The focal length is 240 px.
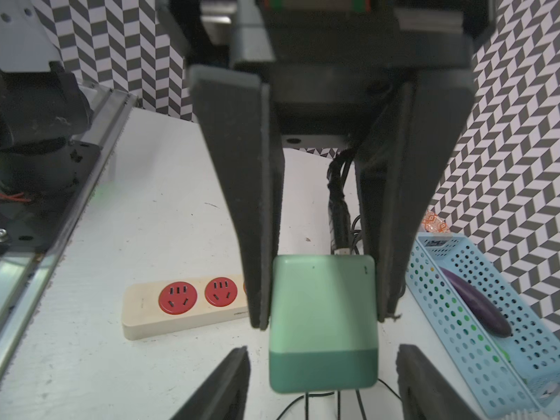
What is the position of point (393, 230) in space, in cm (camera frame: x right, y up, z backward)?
(3.8, -0.6, -7.3)

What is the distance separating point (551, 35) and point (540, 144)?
21.4 centimetres

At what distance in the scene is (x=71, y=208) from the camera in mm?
332

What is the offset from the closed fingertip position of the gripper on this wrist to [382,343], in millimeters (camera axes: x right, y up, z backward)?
(145, -142, -255)

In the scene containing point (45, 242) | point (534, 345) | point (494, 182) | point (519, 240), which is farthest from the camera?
point (494, 182)

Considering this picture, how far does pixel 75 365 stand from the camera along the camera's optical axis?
0.769 feet

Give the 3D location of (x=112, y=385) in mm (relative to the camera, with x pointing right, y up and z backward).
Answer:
(-153, -151, -230)

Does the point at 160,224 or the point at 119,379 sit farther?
the point at 160,224

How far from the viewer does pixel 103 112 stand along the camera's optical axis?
1.677 feet

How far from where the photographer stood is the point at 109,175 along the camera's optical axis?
0.403 meters

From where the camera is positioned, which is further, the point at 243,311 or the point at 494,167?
the point at 494,167

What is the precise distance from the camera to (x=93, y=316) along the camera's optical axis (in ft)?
0.870

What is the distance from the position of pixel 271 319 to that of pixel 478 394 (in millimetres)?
446

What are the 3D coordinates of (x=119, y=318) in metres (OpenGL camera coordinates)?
(-0.170, -0.110, -0.271)

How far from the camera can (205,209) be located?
420 millimetres

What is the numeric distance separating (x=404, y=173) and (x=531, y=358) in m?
0.578

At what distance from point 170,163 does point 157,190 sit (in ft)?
0.252

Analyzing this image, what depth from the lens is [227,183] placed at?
0.230 ft

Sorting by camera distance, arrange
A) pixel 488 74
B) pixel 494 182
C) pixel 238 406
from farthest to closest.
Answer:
pixel 488 74
pixel 494 182
pixel 238 406

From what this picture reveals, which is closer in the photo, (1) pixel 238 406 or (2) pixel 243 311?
(1) pixel 238 406

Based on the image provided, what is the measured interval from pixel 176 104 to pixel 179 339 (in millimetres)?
549

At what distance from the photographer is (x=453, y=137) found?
0.059 m

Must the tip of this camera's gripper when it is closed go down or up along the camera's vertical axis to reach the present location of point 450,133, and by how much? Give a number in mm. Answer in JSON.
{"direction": "up", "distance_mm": 74}

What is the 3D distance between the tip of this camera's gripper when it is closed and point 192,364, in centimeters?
22.4

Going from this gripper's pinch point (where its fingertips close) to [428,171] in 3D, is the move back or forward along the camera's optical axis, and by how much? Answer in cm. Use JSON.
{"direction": "back", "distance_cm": 2.7}

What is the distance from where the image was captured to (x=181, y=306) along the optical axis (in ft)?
0.882

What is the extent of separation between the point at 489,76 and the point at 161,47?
77.6cm
